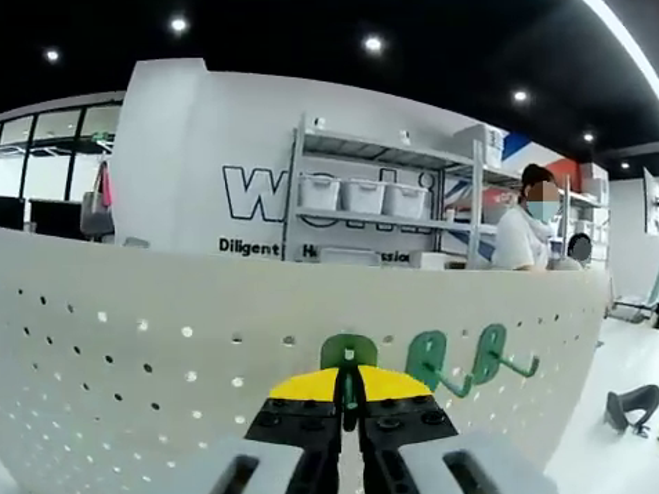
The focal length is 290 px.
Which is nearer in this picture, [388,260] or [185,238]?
[185,238]

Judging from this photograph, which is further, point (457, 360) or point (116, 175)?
point (116, 175)

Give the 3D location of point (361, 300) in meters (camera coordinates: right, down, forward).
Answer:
(0.016, 0.026, 0.142)

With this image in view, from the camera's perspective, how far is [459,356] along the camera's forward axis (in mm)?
158

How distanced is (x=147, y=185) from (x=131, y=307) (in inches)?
96.72

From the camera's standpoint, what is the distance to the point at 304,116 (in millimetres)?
1891

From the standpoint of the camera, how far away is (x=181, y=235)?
2297 millimetres

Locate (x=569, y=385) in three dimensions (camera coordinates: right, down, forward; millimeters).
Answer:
(245, 150, 199)

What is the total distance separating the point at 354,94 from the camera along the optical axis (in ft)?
8.398

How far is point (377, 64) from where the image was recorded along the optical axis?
2.392m

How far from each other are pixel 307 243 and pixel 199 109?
1582 millimetres

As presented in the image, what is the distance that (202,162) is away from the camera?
2291 mm

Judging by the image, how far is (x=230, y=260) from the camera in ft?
0.421

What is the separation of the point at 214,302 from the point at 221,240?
2429 mm

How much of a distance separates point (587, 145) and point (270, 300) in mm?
5166

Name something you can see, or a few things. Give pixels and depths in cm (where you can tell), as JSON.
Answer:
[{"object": "green hook", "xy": [346, 353], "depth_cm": 12.1}, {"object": "pegboard", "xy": [101, 351]}]

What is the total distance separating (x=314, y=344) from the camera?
0.458 ft

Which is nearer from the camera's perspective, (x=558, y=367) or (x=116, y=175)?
(x=558, y=367)
